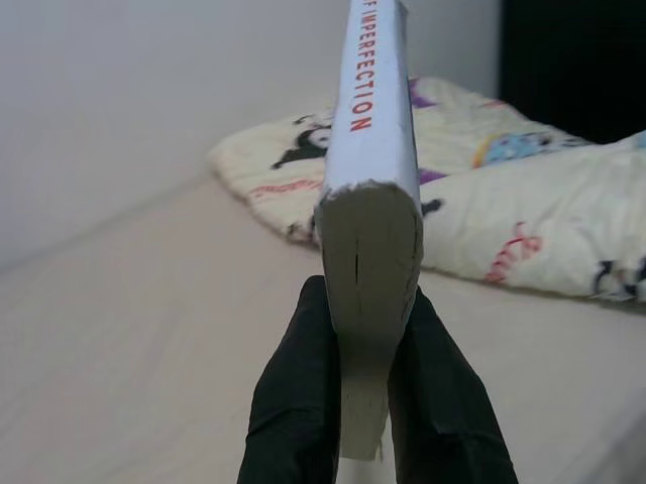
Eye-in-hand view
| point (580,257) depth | 46.2 cm |
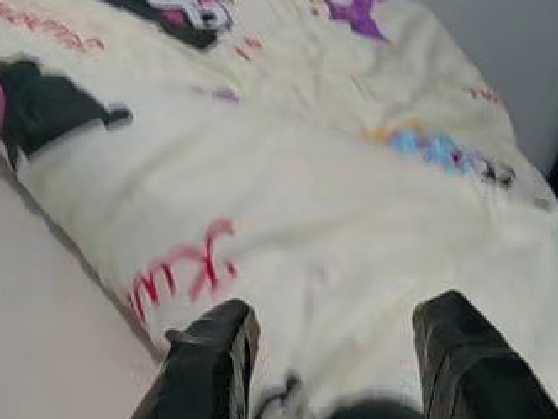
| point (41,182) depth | 46.1 cm |
